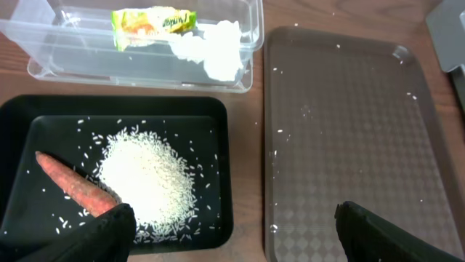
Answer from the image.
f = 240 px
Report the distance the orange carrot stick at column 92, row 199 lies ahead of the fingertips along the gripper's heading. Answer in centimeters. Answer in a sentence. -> The gripper's remaining advance to be level with the orange carrot stick at column 92, row 199 is 13.2 cm.
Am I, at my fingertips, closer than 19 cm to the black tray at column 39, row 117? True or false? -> false
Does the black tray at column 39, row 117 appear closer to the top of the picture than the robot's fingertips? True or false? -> True.
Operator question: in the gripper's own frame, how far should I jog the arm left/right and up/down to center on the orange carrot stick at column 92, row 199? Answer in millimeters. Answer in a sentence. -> To center the orange carrot stick at column 92, row 199 on the tool axis, the gripper moves 159 mm left and 112 mm down.
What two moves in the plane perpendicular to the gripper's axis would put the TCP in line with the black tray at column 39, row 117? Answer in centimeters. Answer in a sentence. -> The alignment correction needed for the black tray at column 39, row 117 in the gripper frame is 26.5 cm left and 5.1 cm down.
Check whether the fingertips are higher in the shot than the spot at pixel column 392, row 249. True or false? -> True.
